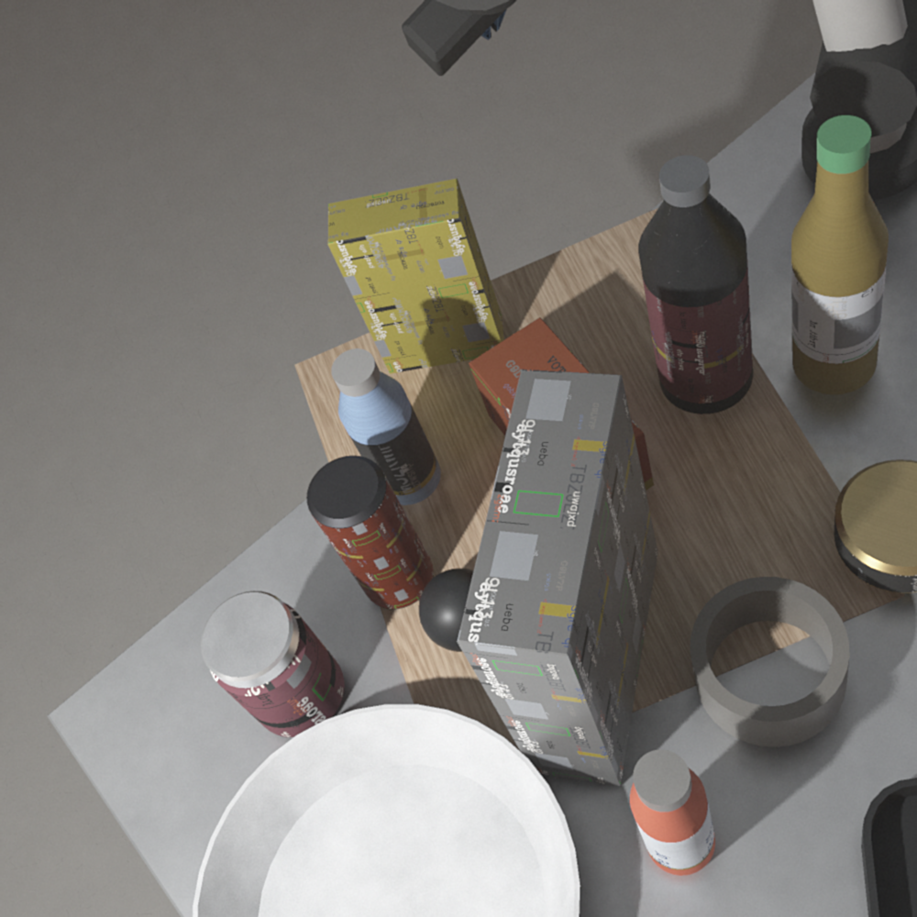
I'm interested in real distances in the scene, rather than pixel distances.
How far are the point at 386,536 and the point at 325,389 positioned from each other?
234 mm

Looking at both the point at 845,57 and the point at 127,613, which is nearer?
the point at 845,57

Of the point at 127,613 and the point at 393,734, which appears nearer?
the point at 393,734

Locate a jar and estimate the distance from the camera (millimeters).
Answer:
[271, 663], 785 millimeters

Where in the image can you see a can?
(370, 531)

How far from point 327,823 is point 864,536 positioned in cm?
39.5

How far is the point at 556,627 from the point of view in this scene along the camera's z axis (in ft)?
2.062

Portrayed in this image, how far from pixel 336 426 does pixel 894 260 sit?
0.447 m

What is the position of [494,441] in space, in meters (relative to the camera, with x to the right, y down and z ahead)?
(0.027, -0.013, 0.958)

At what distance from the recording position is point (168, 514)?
2005 millimetres

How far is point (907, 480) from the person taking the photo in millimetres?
829

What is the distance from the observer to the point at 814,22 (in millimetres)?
2235

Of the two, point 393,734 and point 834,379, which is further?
point 834,379

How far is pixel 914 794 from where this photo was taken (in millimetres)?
758

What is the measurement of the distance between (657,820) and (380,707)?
0.691 feet

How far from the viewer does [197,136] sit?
2450 mm

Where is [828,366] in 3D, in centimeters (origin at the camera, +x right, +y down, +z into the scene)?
(25.9, -6.5, 88.7)

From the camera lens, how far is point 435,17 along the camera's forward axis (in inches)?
33.23

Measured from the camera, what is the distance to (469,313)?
0.951m
